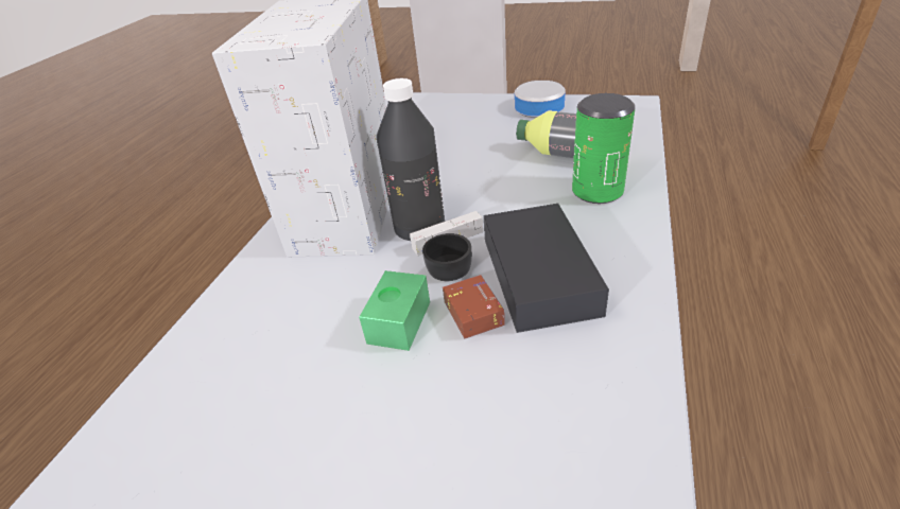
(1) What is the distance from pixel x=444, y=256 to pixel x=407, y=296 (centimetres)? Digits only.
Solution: 11.4
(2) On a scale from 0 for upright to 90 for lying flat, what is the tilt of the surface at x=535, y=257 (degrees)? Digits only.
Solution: 90
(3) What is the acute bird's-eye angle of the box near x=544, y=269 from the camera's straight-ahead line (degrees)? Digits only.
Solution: 4
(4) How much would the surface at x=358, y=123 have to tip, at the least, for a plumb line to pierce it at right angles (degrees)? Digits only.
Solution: 90
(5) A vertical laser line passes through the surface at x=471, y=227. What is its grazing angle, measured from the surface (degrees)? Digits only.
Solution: 1
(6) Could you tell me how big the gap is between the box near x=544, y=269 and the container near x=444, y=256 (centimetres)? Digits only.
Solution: 2.1
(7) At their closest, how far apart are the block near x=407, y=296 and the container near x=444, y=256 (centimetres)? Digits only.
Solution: 3.1
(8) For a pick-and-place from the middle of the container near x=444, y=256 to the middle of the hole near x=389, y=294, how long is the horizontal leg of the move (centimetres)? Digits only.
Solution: 9.8
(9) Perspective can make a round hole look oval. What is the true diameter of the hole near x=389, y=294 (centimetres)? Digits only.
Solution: 2.2
